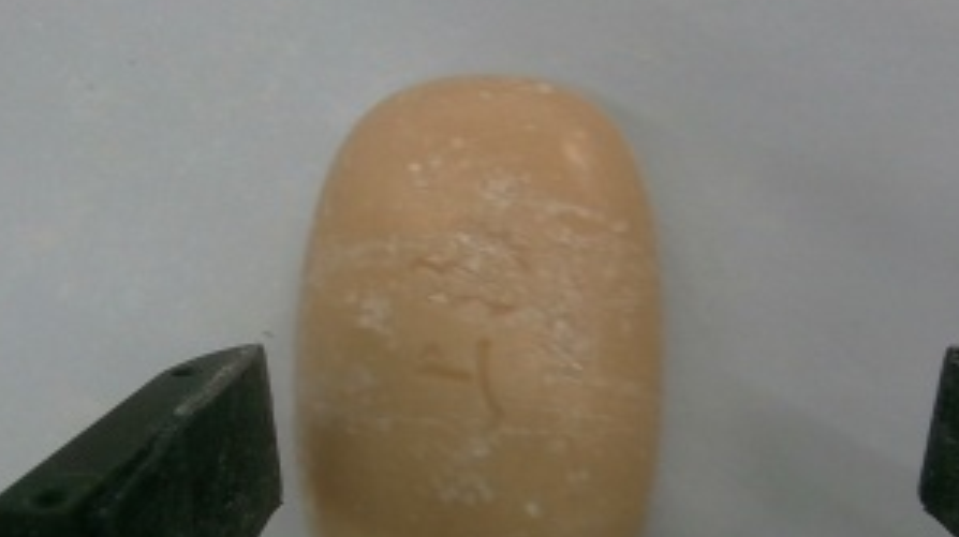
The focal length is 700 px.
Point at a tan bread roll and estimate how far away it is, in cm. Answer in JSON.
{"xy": [481, 339], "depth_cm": 10.4}
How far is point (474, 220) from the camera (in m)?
0.108
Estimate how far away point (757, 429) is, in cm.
12.4
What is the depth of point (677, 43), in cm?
13.5
